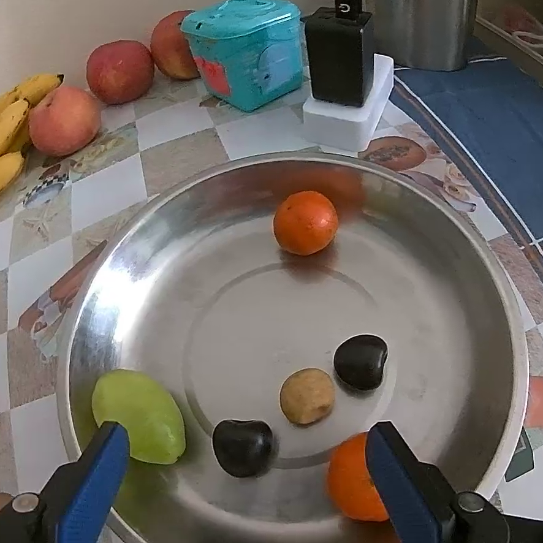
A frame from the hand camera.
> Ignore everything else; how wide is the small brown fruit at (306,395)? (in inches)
1.0 inches
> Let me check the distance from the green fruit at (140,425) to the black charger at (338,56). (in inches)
9.4 inches
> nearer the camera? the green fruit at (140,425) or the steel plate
the green fruit
